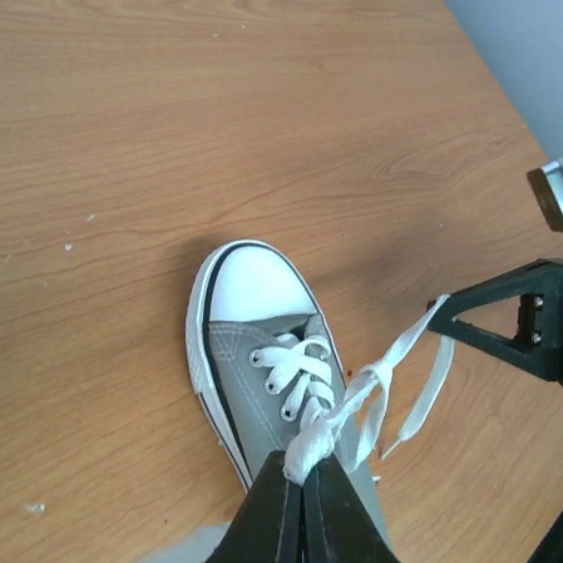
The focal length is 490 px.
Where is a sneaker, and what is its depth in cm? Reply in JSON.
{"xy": [263, 363], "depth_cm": 25.3}
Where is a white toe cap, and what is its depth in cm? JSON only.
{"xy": [258, 287], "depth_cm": 27.7}
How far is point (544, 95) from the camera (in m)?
0.67
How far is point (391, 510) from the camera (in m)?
0.31
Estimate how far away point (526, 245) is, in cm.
51.3
